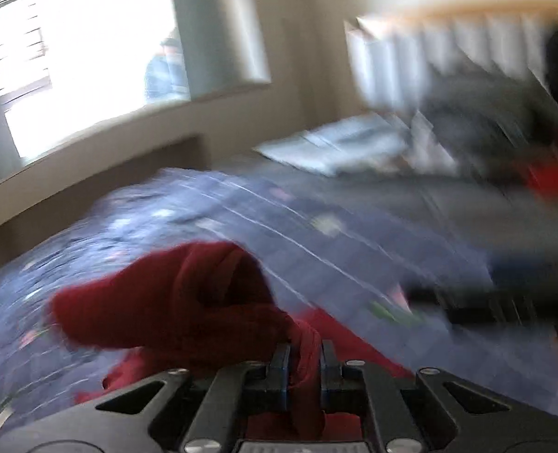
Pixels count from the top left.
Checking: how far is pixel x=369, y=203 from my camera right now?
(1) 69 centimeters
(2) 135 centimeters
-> 1
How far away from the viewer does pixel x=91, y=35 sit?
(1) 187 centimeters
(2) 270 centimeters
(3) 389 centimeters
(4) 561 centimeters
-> 1
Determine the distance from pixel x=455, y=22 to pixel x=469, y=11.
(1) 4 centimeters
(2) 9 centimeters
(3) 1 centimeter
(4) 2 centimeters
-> 2
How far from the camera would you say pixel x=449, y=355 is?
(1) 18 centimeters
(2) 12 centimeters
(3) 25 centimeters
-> 3
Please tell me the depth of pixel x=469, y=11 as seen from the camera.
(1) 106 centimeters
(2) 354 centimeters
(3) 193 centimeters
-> 1
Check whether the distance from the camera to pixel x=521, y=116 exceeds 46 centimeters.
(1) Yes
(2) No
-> 1
